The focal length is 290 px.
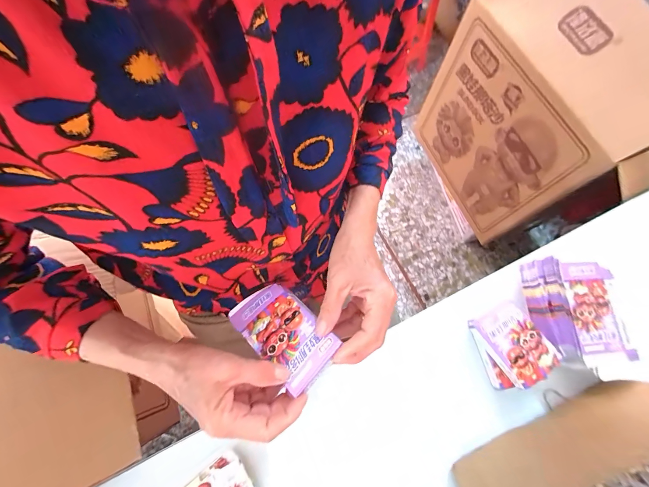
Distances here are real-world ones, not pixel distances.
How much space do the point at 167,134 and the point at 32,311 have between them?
21.7 centimetres

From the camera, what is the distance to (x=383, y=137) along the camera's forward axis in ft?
1.11

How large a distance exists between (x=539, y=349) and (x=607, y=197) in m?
0.44

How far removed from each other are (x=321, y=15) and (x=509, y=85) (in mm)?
698

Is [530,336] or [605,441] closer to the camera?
[605,441]

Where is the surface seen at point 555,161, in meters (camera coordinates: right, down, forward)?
(0.516, -0.184, 0.640)

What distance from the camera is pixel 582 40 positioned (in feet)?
1.82

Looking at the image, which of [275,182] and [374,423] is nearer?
[275,182]

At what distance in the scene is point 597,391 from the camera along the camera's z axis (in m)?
0.36

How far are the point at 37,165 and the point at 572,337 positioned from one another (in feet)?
1.76

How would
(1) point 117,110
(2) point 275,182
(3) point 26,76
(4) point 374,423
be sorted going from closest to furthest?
(3) point 26,76 < (1) point 117,110 < (2) point 275,182 < (4) point 374,423

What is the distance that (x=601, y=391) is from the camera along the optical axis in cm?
35.5

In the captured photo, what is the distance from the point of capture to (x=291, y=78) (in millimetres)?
205

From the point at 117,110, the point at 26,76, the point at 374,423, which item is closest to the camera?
the point at 26,76

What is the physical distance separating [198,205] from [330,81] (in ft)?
0.47

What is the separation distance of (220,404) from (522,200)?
2.755ft

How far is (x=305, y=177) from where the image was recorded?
0.855ft

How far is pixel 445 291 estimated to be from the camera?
3.518 feet

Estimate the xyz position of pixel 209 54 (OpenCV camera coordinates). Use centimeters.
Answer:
(-6.5, -10.7, 16.2)

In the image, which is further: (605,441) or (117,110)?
(605,441)

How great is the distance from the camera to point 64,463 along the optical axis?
34.1 cm

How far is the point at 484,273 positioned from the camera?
1078mm

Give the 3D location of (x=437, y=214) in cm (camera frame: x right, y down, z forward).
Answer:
(46.5, -11.8, 117.6)
